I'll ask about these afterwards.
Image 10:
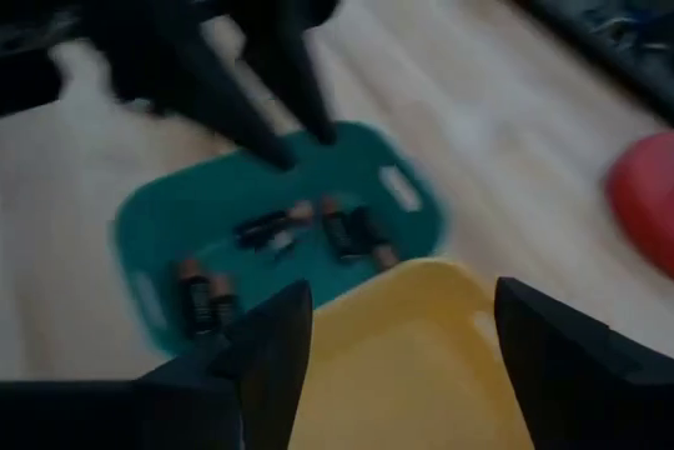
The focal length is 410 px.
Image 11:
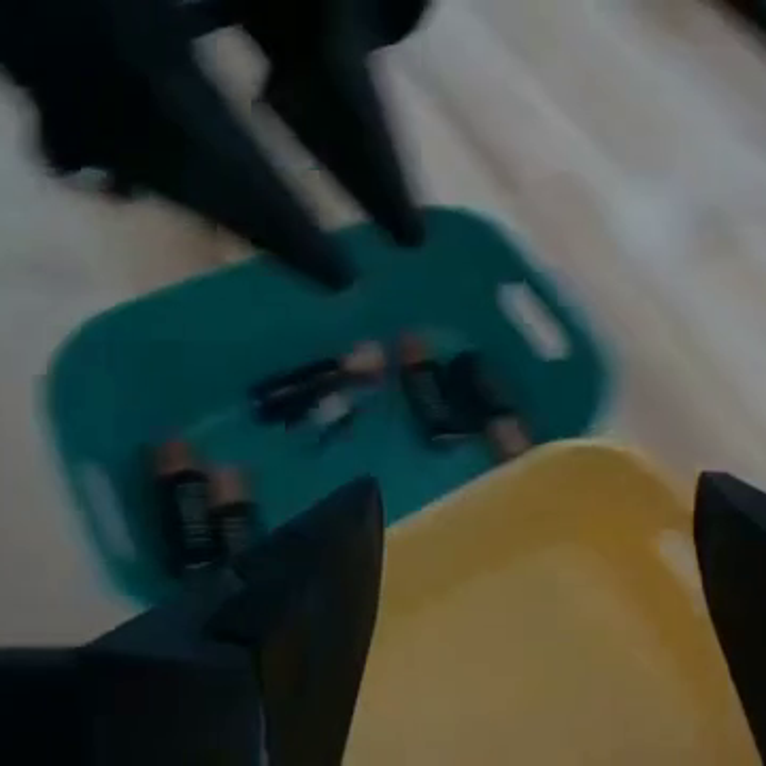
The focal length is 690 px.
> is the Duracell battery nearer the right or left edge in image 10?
left
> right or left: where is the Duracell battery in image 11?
left
